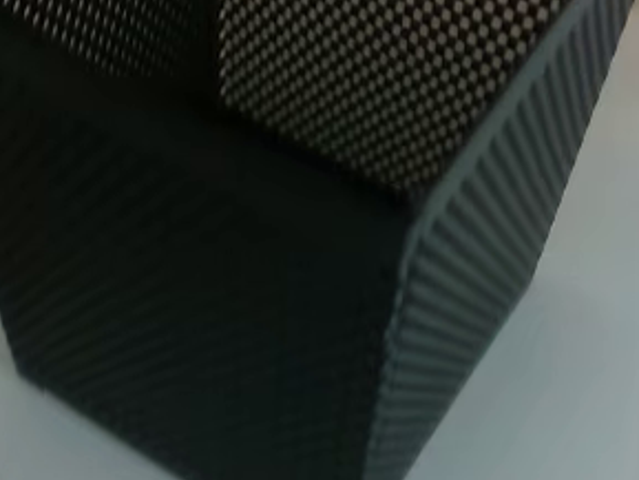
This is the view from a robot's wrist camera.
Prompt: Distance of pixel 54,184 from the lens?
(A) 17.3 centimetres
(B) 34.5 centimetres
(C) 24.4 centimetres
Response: (A)

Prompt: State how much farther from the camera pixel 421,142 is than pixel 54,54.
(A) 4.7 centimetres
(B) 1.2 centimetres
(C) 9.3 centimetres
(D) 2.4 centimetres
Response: (C)

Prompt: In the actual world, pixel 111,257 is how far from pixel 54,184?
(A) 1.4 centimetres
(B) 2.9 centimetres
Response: (A)

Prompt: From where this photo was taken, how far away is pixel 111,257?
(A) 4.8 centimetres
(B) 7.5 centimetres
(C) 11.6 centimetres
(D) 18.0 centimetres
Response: (D)

